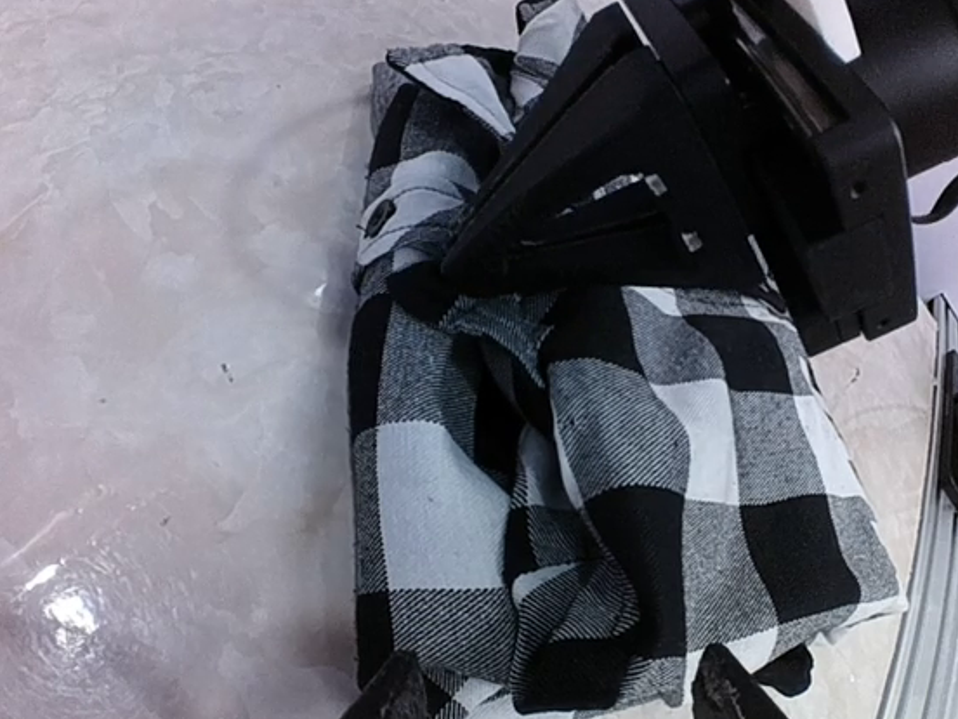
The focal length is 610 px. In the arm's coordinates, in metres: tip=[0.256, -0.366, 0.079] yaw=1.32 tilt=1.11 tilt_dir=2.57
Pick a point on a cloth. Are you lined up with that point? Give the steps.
Cloth: at (606, 483)
Going straight down, the gripper lands at: (468, 682)
Offset right in the picture ≈ 0.017 m
Offset up in the picture ≈ 0.041 m
Picture right, in the arm's axes = (cos(yaw), sin(yaw)) = (cos(1.32), sin(1.32)) = (0.248, 0.969)
Picture up, in the arm's axes = (-sin(yaw), cos(yaw)) = (-0.969, 0.248)
Move = offset right * picture right + offset up * picture up = 0.017 * (0.248, 0.969) + 0.041 * (-0.969, 0.248) = (-0.036, 0.027) m
Goal = tip + move = (0.256, -0.366) + (-0.036, 0.027) = (0.220, -0.339) m
Distance to move = sqrt((-0.036)^2 + 0.027^2) = 0.045 m
Lined up (within 0.02 m)? 0.045 >= 0.02, so no
